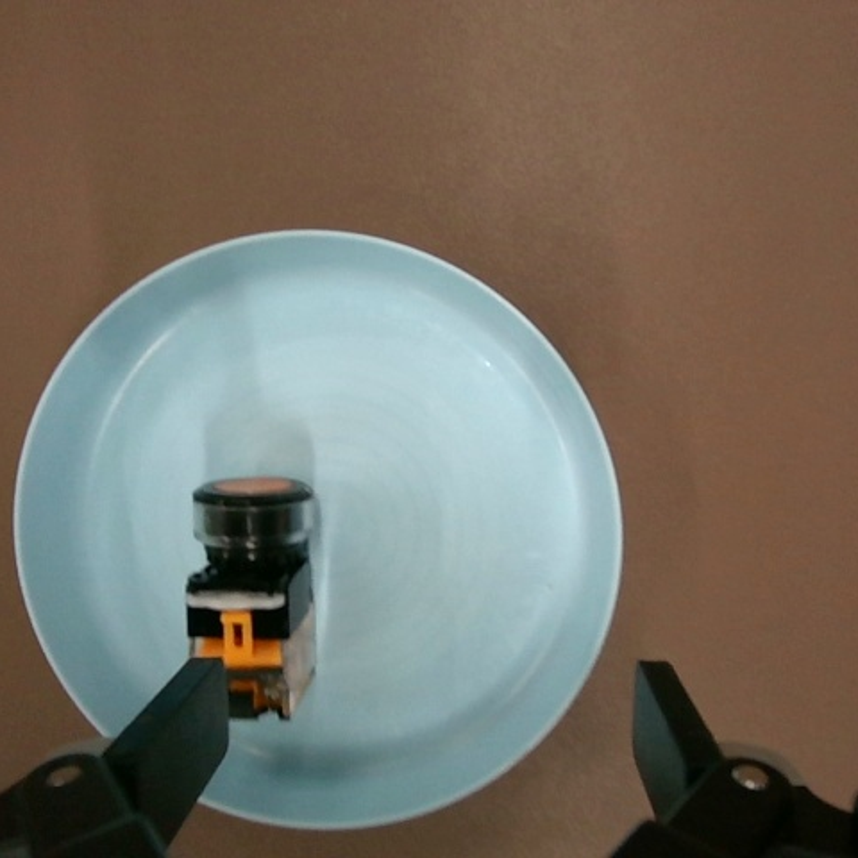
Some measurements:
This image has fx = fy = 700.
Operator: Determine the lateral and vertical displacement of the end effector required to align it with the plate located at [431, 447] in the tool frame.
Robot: 0.3 cm left / 5.3 cm up
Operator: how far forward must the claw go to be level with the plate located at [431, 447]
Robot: roughly 6.4 cm
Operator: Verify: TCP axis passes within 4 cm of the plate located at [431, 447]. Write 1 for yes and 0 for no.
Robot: 0
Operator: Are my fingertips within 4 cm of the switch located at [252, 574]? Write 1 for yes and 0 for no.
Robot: 0
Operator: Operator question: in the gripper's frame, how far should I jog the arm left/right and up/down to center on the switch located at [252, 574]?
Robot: 5.2 cm left / 2.0 cm up
